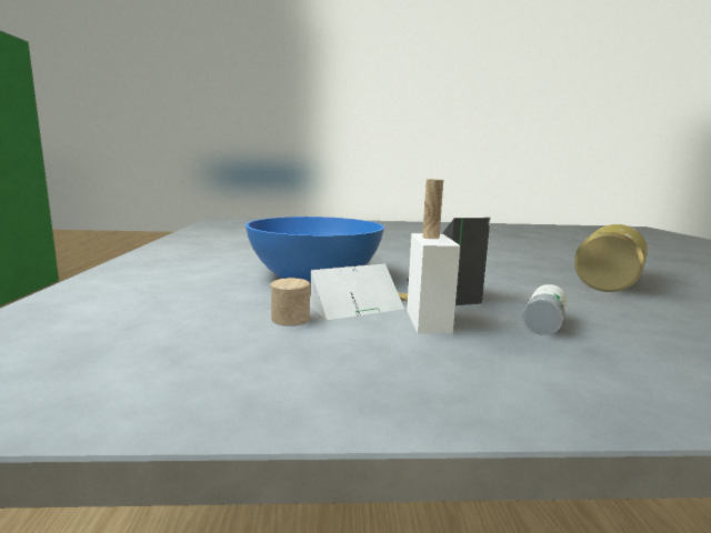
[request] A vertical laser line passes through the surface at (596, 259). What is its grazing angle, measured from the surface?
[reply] 0 deg.
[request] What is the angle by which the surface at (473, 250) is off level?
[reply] 90 deg.
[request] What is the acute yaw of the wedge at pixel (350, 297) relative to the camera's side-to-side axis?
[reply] 27 deg.
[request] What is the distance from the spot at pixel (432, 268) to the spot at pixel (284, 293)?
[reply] 0.13 meters.
